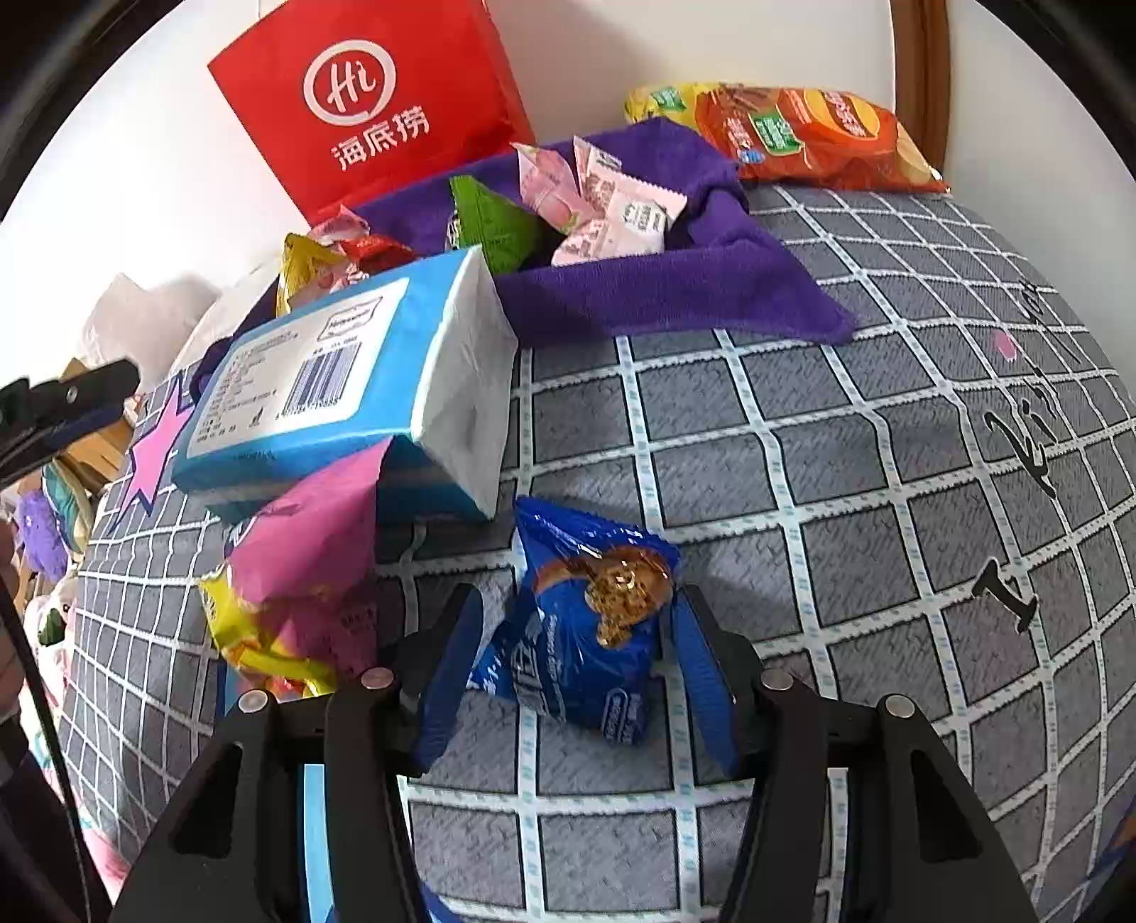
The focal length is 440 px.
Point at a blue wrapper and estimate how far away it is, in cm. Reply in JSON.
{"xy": [558, 658], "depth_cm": 10.6}
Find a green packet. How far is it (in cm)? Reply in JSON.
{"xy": [506, 232], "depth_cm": 19.3}
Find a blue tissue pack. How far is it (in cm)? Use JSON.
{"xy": [408, 353], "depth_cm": 11.6}
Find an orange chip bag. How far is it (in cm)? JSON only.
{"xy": [779, 145], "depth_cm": 20.6}
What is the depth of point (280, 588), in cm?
8.7
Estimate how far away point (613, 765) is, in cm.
10.0
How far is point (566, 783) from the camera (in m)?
0.099
